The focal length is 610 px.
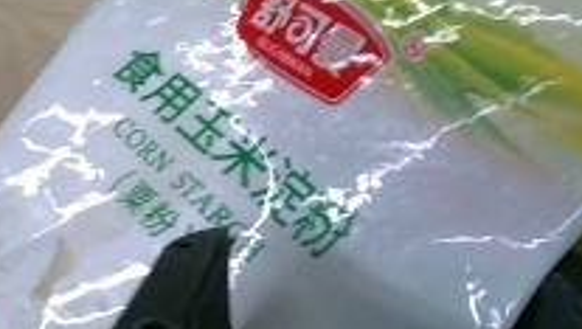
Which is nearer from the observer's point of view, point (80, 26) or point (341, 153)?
point (341, 153)

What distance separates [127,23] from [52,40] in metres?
0.091

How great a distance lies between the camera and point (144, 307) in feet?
0.239

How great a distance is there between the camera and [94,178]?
0.414 ft

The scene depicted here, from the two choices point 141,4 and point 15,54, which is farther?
point 15,54

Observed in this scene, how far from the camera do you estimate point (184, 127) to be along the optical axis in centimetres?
12.6

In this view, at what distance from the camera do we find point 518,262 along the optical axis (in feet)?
0.274

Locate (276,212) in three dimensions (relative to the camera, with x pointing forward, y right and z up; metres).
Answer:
(0.108, -0.002, -0.009)

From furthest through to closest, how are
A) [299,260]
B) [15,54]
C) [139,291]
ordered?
[15,54] > [299,260] > [139,291]

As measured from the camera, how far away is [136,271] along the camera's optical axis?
0.106 m

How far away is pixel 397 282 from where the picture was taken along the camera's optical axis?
99 mm

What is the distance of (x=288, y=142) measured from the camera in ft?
0.380

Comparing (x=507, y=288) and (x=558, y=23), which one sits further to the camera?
(x=558, y=23)

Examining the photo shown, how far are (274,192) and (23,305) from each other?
0.051 metres

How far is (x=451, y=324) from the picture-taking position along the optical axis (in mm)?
93

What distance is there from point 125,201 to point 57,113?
0.032m

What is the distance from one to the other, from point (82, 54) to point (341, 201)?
0.252ft

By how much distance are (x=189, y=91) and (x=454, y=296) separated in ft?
0.225

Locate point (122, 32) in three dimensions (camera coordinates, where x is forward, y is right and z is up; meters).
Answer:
(0.146, -0.039, 0.030)

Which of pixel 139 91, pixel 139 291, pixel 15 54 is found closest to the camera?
pixel 139 291

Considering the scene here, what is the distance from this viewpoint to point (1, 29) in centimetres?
24.5

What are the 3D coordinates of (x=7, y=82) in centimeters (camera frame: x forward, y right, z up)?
(22.9, -10.4, 2.9)
